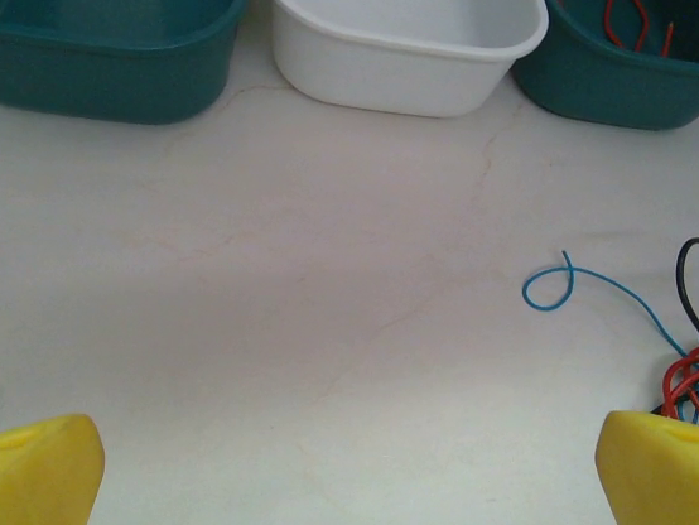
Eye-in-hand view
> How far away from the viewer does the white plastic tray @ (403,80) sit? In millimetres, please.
273 millimetres
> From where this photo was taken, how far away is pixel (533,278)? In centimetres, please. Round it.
27 centimetres
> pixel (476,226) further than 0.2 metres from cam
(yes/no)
Yes
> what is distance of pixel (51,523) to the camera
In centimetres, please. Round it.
8 centimetres
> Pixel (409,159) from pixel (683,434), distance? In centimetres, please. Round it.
23 centimetres
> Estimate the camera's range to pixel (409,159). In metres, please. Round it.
0.30 metres
